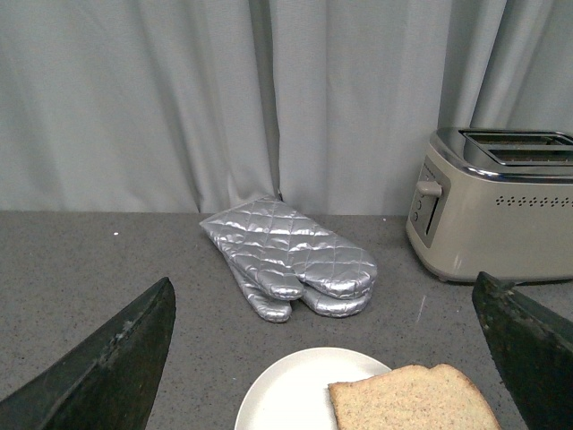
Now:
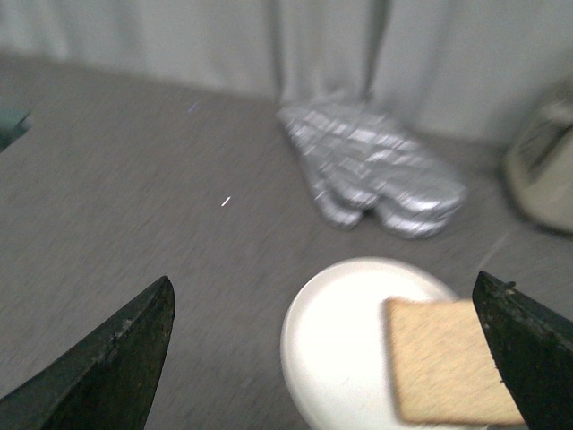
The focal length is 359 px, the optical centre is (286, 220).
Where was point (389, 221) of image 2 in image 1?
[320, 304]
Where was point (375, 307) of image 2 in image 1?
[321, 396]
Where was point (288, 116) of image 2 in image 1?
[211, 224]
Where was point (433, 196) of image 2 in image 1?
[353, 273]
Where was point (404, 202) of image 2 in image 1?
[329, 284]
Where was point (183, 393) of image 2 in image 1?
out of view
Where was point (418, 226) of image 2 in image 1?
[347, 303]
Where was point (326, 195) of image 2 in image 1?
[257, 292]
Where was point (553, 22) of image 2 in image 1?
[406, 119]
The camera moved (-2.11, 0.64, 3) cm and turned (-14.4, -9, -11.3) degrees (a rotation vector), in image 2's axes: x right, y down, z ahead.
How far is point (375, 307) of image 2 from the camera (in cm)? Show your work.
In image 1: (321, 396)
Lens distortion: small
Without the rotation = (321, 396) rotated by (14.4, 9, 11.3) degrees = (349, 306)
Disparity in x = 349 − 375 = -26 px
Pixels from centre = 349 − 286 = 63 px
Depth = (focal length × move right − pixels from centre × move ahead) / disparity = (359 × (-2.11) − 63 × 3) / (-26) = (-757.49 − 189) / (-26) = -946.49 / (-26) = 36.4 cm
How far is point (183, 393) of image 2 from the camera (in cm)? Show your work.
In image 1: out of view, so can't triangulate
Depth ≈ 30.3 cm
